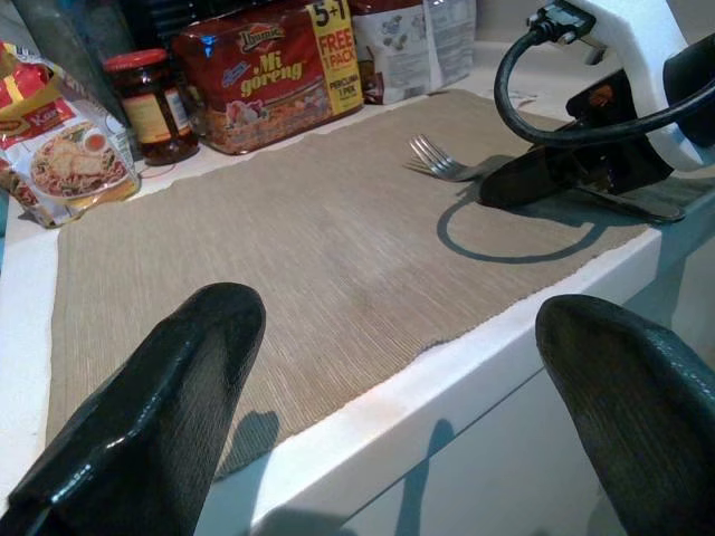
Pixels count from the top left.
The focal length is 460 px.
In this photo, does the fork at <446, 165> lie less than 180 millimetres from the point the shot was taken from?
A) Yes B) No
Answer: B
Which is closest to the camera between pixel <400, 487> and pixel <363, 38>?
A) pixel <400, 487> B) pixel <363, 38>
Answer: A
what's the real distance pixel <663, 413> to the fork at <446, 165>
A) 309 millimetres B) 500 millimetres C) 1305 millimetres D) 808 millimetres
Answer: A
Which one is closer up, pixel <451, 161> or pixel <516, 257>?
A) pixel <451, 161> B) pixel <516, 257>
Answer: B
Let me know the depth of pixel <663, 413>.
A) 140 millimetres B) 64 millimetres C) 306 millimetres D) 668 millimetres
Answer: B
